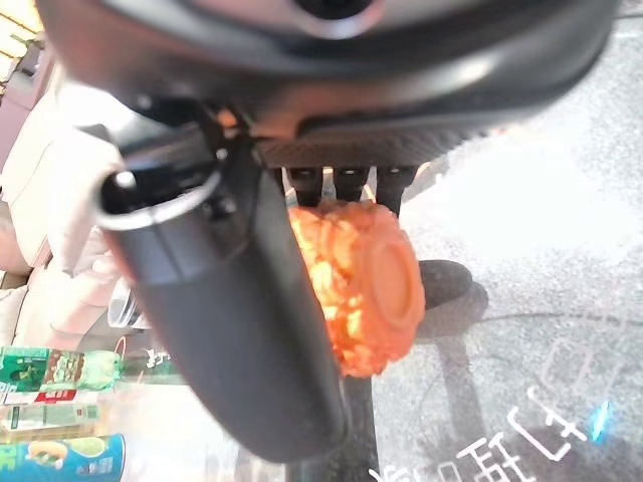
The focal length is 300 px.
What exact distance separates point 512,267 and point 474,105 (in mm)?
179

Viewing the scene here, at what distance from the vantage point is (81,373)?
1.375 ft

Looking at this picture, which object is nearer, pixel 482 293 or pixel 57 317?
pixel 482 293

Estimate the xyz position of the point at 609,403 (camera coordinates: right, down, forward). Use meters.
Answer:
(0.153, 0.082, 0.156)

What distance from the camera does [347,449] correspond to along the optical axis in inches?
8.52

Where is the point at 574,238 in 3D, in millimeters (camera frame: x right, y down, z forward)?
(152, -5, 180)

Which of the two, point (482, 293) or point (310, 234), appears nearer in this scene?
point (310, 234)

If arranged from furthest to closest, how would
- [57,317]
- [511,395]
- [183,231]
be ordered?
[57,317] > [511,395] > [183,231]

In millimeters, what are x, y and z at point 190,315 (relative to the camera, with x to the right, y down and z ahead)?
(-23, 12, 54)

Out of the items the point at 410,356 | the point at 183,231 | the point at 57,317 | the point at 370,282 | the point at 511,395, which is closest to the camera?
the point at 183,231

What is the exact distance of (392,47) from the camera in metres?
0.04

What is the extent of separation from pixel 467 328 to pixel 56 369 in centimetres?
49.6

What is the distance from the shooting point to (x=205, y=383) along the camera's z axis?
63 millimetres

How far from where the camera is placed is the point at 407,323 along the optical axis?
0.12 meters

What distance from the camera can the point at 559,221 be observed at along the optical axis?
7.29 inches

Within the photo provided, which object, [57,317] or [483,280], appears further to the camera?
[57,317]

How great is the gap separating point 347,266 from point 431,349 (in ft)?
0.45

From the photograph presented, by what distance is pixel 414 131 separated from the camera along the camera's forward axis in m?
0.06

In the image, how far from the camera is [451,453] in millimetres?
182

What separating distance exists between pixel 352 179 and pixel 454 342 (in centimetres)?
14.5

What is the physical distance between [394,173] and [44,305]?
4.077ft

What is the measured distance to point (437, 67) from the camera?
0.141 feet

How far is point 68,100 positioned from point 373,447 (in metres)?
0.24
